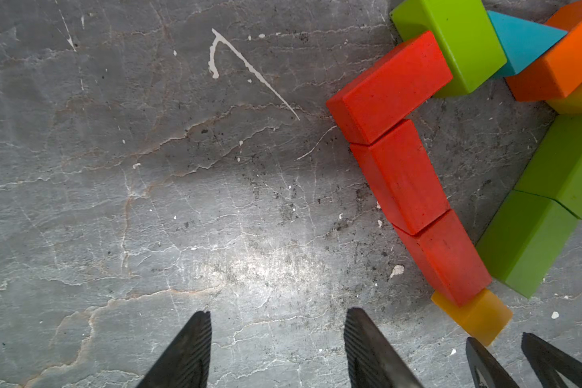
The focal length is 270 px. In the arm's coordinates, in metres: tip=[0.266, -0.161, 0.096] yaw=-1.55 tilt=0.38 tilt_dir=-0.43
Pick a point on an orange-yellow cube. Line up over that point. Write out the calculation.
Orange-yellow cube: pixel (477, 314)
Going straight down, the gripper lands at: (256, 243)
Error right in the picture ≈ 0.141 m
Error up in the picture ≈ -0.045 m
Picture right, in the arm's axes = (cos(yaw), sin(yaw)) = (cos(-1.55), sin(-1.55)) = (0.021, -1.000)
Picture up, in the arm's axes = (-sin(yaw), cos(yaw)) = (1.000, 0.021)
Move = error right × picture right + error up × picture up = 0.141 × (0.021, -1.000) + (-0.045) × (1.000, 0.021) = (-0.042, -0.142) m
Target = tip + move = (0.266, -0.161) + (-0.042, -0.142) = (0.224, -0.303) m
Length of the move = √((-0.042)² + (-0.142)²) = 0.148 m
Lined up before the move (within 0.02 m)? 0.148 ≥ 0.02, so no
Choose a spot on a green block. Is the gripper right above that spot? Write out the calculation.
Green block: pixel (451, 25)
Going straight down, the gripper lands at: (256, 243)
Error right in the picture ≈ 0.103 m
Error up in the picture ≈ 0.119 m
Picture right, in the arm's axes = (cos(yaw), sin(yaw)) = (cos(-1.55), sin(-1.55)) = (0.021, -1.000)
Picture up, in the arm's axes = (-sin(yaw), cos(yaw)) = (1.000, 0.021)
Move = error right × picture right + error up × picture up = 0.103 × (0.021, -1.000) + 0.119 × (1.000, 0.021) = (0.121, -0.101) m
Target = tip + move = (0.266, -0.161) + (0.121, -0.101) = (0.387, -0.262) m
Length of the move = √(0.121² + (-0.101)²) = 0.158 m
Lined up (within 0.02 m)? 0.158 ≥ 0.02, so no
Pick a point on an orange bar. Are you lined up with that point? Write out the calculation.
Orange bar: pixel (576, 46)
Going straight down, the gripper lands at: (256, 243)
Error right in the picture ≈ 0.187 m
Error up in the picture ≈ 0.113 m
Picture right, in the arm's axes = (cos(yaw), sin(yaw)) = (cos(-1.55), sin(-1.55)) = (0.021, -1.000)
Picture up, in the arm's axes = (-sin(yaw), cos(yaw)) = (1.000, 0.021)
Move = error right × picture right + error up × picture up = 0.187 × (0.021, -1.000) + 0.113 × (1.000, 0.021) = (0.117, -0.185) m
Target = tip + move = (0.266, -0.161) + (0.117, -0.185) = (0.383, -0.346) m
Length of the move = √(0.117² + (-0.185)²) = 0.219 m
Lined up (within 0.02 m)? 0.219 ≥ 0.02, so no
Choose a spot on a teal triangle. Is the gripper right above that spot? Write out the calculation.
Teal triangle: pixel (519, 41)
Going straight down, the gripper lands at: (256, 243)
Error right in the picture ≈ 0.147 m
Error up in the picture ≈ 0.113 m
Picture right, in the arm's axes = (cos(yaw), sin(yaw)) = (cos(-1.55), sin(-1.55)) = (0.021, -1.000)
Picture up, in the arm's axes = (-sin(yaw), cos(yaw)) = (1.000, 0.021)
Move = error right × picture right + error up × picture up = 0.147 × (0.021, -1.000) + 0.113 × (1.000, 0.021) = (0.116, -0.145) m
Target = tip + move = (0.266, -0.161) + (0.116, -0.145) = (0.382, -0.306) m
Length of the move = √(0.116² + (-0.145)²) = 0.186 m
Lined up (within 0.02 m)? 0.186 ≥ 0.02, so no
